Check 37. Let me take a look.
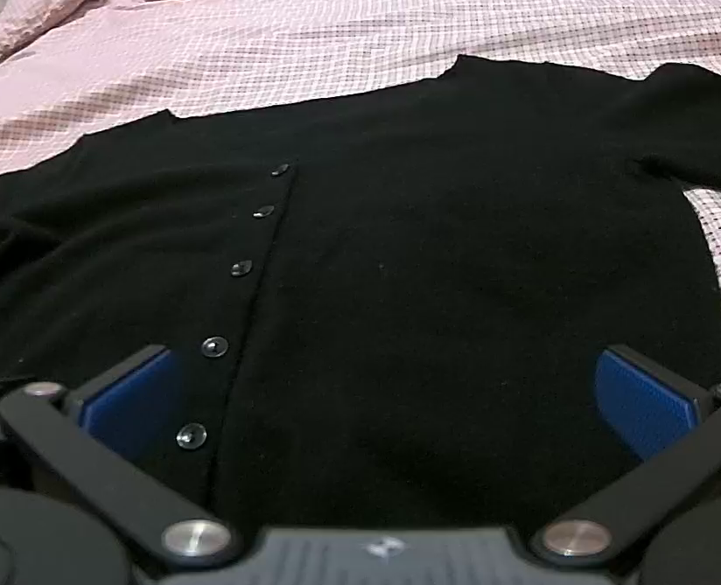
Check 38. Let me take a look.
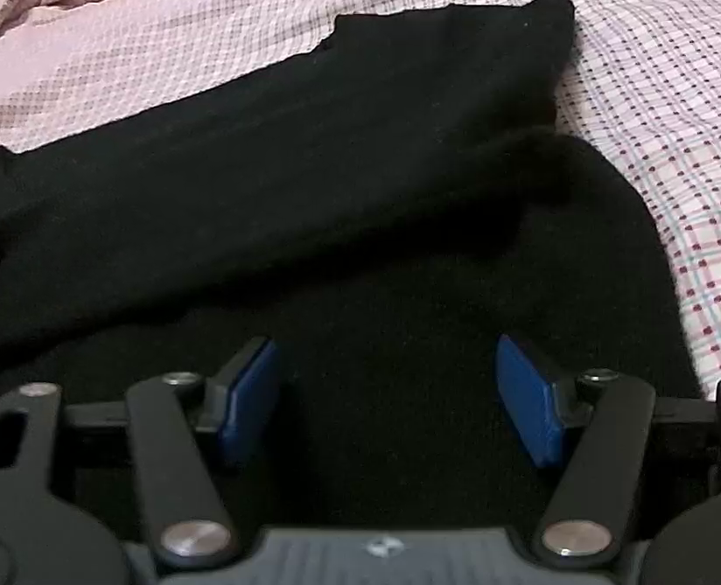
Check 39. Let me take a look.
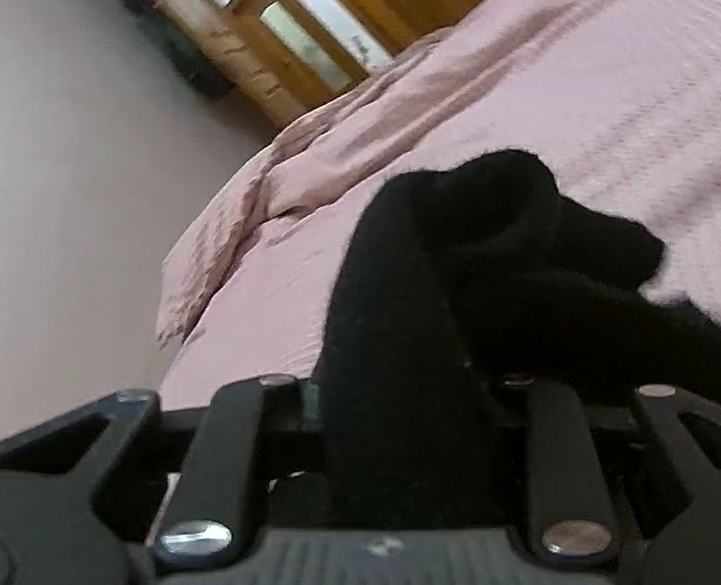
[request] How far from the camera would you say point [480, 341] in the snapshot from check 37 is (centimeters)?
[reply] Approximately 25.9cm.
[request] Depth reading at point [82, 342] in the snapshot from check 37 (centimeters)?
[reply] It's 30.5cm away.
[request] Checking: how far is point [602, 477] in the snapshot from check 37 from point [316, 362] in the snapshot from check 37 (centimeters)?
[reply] I get 12.3cm.
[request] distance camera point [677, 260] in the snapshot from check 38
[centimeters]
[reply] 14.8cm, roughly.
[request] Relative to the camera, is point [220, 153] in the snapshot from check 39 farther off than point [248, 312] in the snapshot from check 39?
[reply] Yes
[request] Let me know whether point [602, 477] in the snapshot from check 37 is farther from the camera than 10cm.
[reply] Yes
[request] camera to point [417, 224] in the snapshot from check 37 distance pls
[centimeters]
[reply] Somewhere near 32.7cm.
